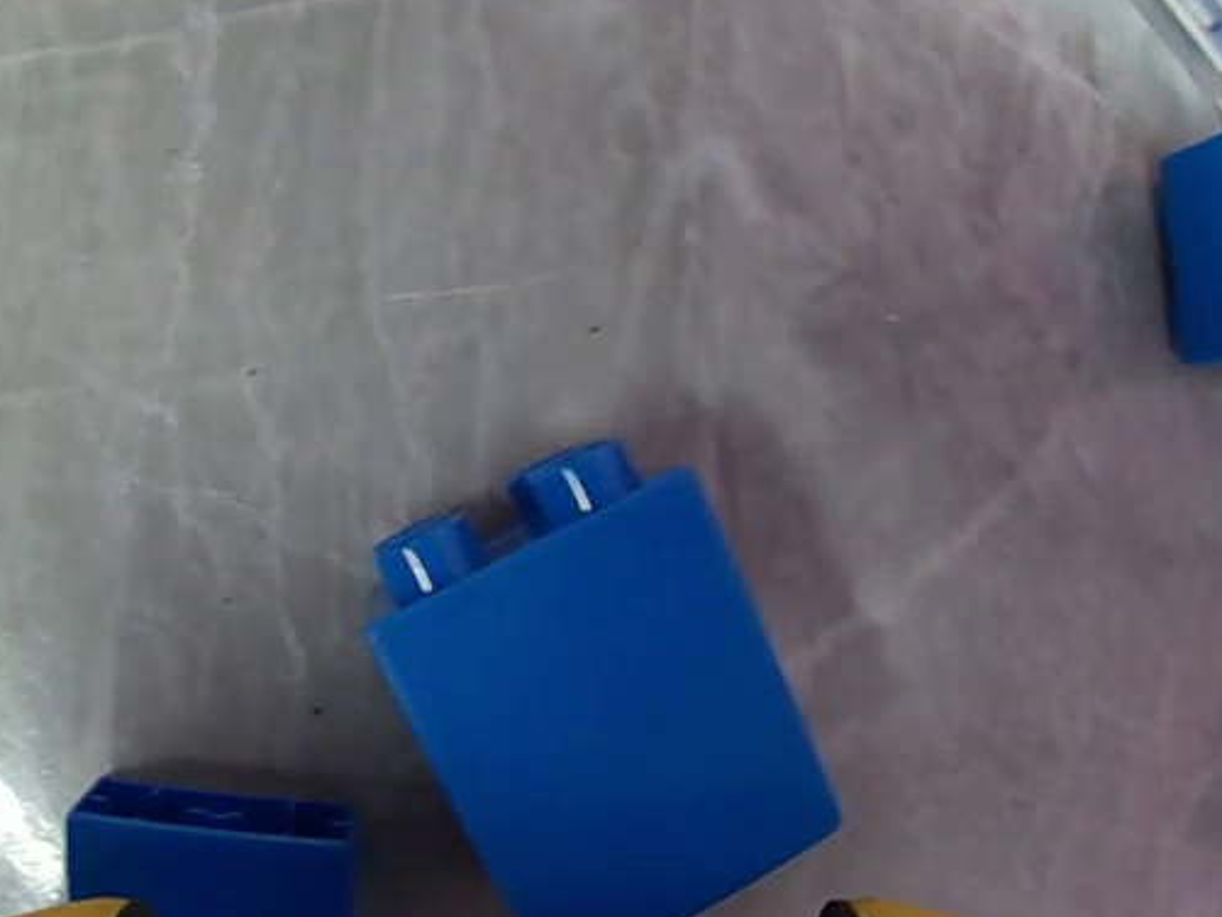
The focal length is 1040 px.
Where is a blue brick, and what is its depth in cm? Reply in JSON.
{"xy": [584, 669], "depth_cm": 8.7}
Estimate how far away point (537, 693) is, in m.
0.086
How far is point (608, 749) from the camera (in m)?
0.087
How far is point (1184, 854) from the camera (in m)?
0.127
